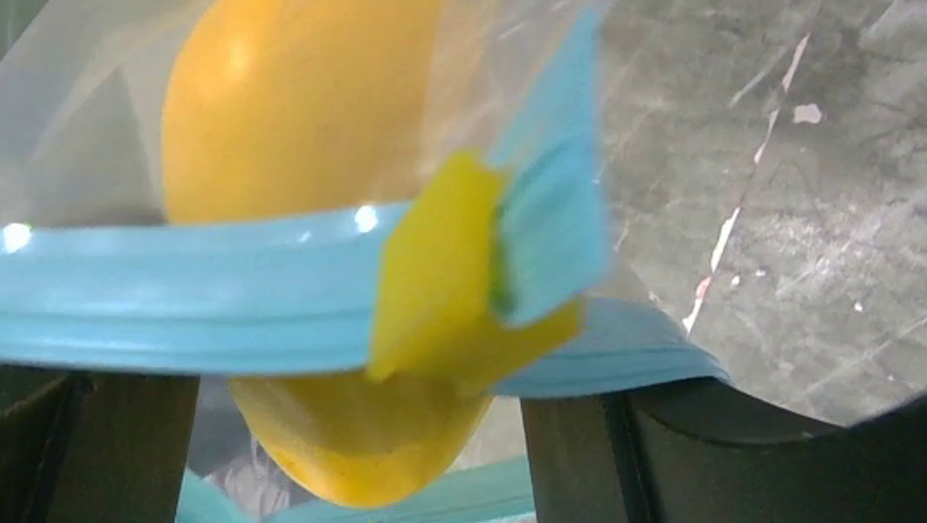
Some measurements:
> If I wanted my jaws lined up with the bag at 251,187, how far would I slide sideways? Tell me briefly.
Estimate: 1.5cm to the left.
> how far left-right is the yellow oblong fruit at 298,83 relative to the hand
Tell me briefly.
Looks like 0.9cm to the left.
